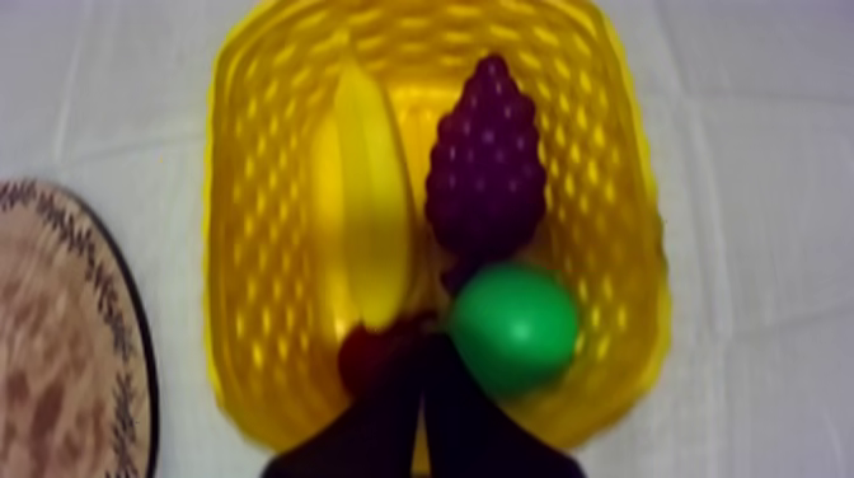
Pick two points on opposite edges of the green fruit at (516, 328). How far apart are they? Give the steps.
Actual span ≈ 5.9 cm
Endpoints: (487, 269), (544, 383)
Span in the image = √((544 − 487)² + (383 − 269)²) = 127 px
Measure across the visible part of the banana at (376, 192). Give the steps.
Actual span ≈ 3.7 cm
Endpoints: (343, 195), (409, 190)
Span in the image = √((409 − 343)² + (195 − 190)²) = 66 px
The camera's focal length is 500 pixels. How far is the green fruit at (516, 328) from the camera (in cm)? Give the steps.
Distance = focal length × actual span / span in the image = 500 × 5.9 / 127 = 23.2 cm
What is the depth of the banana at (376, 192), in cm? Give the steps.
Distance = focal length × actual span / span in the image = 500 × 3.7 / 66 = 28.0 cm
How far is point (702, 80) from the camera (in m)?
0.30
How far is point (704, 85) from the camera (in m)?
0.30
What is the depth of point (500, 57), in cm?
25.4
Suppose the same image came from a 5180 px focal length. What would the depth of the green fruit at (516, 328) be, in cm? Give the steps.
Distance = focal length × actual span / span in the image = 5180 × 5.9 / 127 = 240.6 cm
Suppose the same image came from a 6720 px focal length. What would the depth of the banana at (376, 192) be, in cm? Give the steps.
Distance = focal length × actual span / span in the image = 6720 × 3.7 / 66 = 376.7 cm
